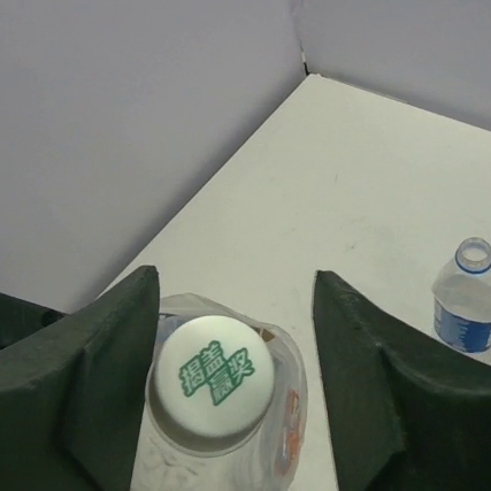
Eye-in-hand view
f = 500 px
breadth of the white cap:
29 millimetres
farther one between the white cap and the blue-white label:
the blue-white label
